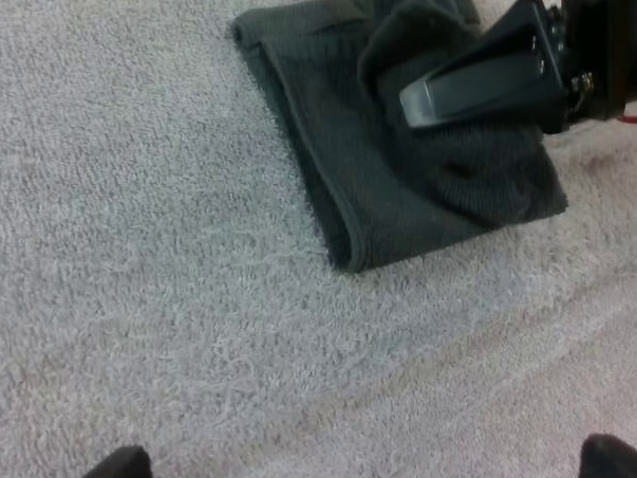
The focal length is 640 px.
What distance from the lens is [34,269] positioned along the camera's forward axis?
232 millimetres

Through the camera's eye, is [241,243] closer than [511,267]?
Yes

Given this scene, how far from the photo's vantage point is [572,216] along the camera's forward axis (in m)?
0.371

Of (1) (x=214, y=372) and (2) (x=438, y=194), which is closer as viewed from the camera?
(1) (x=214, y=372)

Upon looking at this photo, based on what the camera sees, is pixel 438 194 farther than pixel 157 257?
Yes

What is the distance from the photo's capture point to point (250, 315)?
26.4 centimetres

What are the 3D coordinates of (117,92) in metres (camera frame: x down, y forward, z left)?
(-0.059, 0.266, 0.081)

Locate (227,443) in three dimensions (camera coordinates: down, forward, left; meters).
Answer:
(0.077, 0.245, 0.034)

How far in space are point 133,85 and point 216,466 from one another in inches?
6.12

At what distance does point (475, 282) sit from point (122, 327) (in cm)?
17.4

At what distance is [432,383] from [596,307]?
0.125 m

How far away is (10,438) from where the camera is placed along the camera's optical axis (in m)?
0.214

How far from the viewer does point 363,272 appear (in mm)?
296

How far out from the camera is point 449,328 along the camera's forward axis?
30.7 cm

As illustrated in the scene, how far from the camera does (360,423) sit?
10.71 inches

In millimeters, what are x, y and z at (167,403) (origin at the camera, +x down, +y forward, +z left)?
(61, 239, 56)

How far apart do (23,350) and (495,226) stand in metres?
0.224

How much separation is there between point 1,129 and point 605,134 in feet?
1.125

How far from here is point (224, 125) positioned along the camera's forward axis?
0.930 ft

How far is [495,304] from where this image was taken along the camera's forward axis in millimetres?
326

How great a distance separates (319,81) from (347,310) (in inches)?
4.42
